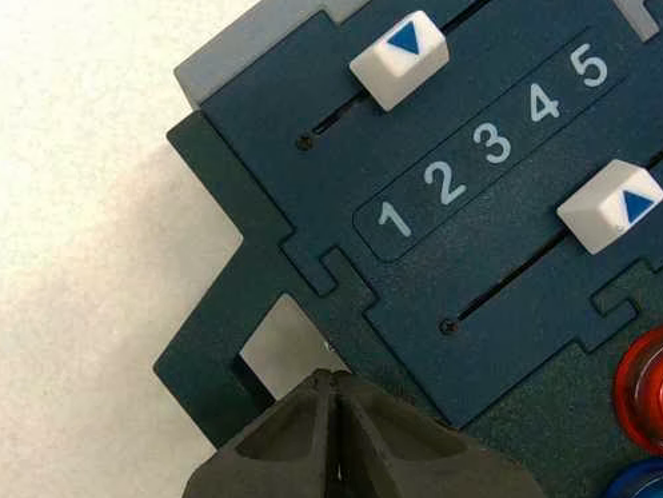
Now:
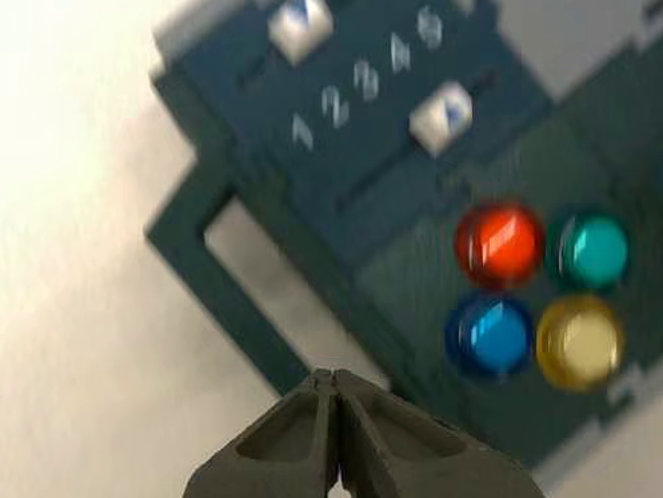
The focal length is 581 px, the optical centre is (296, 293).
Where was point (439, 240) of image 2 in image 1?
[591, 384]
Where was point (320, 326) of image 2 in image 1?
hidden
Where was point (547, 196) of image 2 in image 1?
out of view
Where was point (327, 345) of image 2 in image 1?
hidden
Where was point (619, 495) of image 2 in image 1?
out of view
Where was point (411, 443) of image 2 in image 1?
on the gripper
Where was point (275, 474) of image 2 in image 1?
on the gripper
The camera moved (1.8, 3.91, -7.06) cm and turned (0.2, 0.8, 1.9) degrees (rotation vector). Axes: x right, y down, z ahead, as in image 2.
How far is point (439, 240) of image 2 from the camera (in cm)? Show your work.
Match in image 1: (591, 384)
Lens distortion: small
Without the rotation = (591, 384) rotated by (-0.2, -0.8, -1.9) degrees = (584, 376)
Parallax in x = 584 - 439 = 145 px
Pixels from centre = 584 - 296 = 288 px
Depth = (focal length × move right - pixels from centre × move ahead) / parallax = (581 × 1.8 - 288 × (-7.06)) / 145 = (1045.8 - (-2033.28)) / 145 = 3079.08 / 145 = 21.2 cm
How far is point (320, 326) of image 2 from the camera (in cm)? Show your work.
Match in image 1: hidden, so can't triangulate
Estimated depth ≈ 26.2 cm
